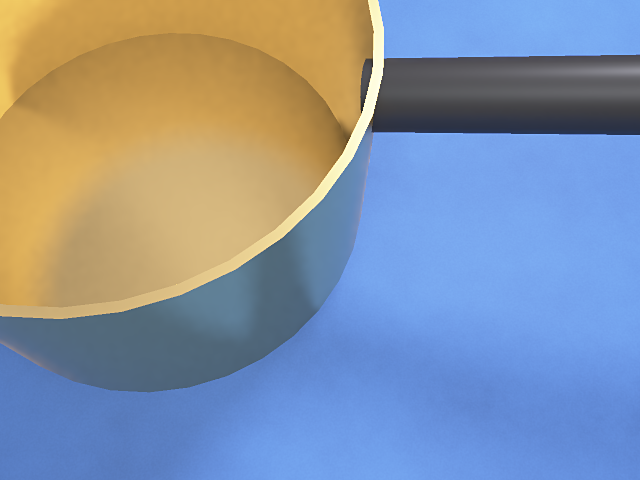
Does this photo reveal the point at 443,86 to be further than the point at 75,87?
No

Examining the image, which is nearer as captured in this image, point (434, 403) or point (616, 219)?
point (434, 403)

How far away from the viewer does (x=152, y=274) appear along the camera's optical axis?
27.9cm

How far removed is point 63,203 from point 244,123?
8.1cm

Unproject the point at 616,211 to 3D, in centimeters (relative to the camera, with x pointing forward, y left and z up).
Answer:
(29.2, -12.0, 1.2)

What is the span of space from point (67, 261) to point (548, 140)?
203 mm

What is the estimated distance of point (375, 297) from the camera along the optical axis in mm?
278

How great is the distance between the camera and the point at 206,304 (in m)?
0.193

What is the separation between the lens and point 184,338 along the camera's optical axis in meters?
0.211

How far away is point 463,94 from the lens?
0.654ft

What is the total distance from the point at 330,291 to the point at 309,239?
76 mm

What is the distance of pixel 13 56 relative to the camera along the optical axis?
0.298m

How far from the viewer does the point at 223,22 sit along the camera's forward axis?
0.315 m

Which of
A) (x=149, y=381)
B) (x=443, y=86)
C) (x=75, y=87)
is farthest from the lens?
(x=75, y=87)

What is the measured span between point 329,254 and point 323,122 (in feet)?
0.291

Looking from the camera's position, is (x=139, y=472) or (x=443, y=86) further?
(x=139, y=472)

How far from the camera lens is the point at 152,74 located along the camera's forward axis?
12.49 inches

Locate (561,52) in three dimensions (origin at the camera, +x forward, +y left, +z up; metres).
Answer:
(0.325, -0.109, 0.084)

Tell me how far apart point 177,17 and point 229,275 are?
17.6 cm

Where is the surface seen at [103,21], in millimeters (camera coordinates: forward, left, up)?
(312, 94, 95)

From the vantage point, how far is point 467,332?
27.2cm

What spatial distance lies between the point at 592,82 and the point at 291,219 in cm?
8.8

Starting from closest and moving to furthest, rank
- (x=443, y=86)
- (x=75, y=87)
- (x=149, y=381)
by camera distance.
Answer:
(x=443, y=86)
(x=149, y=381)
(x=75, y=87)
